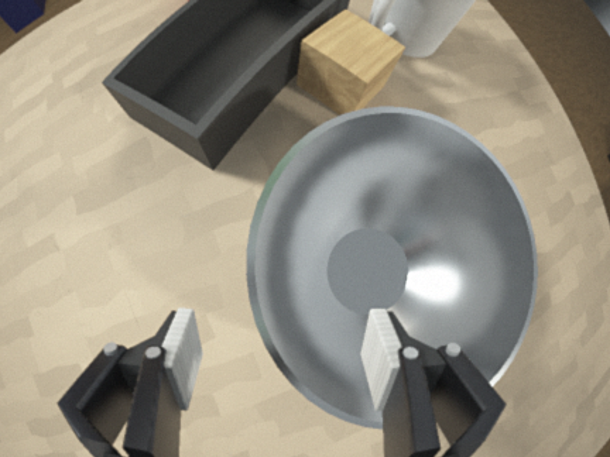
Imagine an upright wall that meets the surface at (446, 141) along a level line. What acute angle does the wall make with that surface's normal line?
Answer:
87°
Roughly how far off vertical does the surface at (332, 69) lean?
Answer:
1°
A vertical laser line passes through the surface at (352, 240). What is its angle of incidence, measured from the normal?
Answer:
1°
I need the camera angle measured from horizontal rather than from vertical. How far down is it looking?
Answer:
78°
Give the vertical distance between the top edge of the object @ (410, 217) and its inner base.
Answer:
0.084 m
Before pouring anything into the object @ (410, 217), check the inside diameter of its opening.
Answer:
0.154 m
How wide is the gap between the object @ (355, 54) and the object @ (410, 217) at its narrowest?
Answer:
0.041 m
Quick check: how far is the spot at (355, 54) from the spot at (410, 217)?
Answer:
0.122 m
